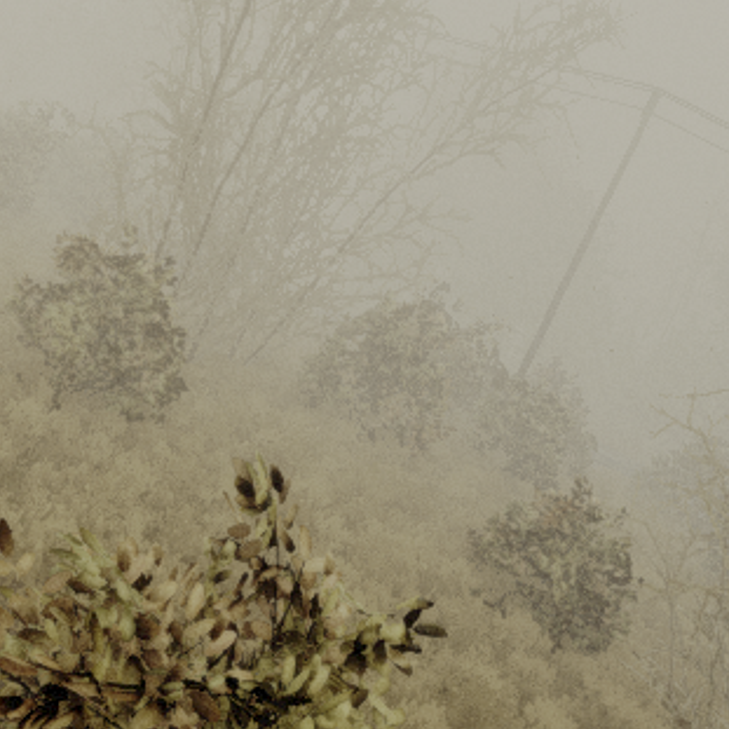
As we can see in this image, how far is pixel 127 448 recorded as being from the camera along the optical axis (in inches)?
401

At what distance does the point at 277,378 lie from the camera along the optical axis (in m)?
17.8

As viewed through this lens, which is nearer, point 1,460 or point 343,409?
point 1,460

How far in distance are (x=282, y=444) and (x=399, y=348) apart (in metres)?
5.14

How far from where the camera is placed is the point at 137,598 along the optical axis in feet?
8.70

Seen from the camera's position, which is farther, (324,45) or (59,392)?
(324,45)

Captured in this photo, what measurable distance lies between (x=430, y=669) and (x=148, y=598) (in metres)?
6.51

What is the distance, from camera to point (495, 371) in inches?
943

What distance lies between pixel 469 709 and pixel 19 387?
611 cm

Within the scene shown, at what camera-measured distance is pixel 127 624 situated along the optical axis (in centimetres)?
258

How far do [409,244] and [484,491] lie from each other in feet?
104

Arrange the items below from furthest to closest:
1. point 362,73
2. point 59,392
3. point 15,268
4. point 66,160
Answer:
point 66,160 → point 15,268 → point 362,73 → point 59,392

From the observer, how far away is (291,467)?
478 inches

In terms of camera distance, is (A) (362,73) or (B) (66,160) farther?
(B) (66,160)

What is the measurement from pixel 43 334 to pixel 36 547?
400cm

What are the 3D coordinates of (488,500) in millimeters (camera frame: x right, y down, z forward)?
(2339, 2485, 15118)

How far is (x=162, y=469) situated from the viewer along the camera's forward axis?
32.2 ft

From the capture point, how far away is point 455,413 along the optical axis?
78.2 feet

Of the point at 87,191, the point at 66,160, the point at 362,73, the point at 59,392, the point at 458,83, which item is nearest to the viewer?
the point at 59,392

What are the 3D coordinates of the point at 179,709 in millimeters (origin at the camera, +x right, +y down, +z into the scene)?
(-698, 1251, 2992)

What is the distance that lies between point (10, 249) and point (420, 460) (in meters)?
9.75

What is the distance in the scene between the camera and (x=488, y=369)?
24.5 meters

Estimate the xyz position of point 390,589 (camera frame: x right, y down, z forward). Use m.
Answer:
(0.27, 2.54, 9.29)
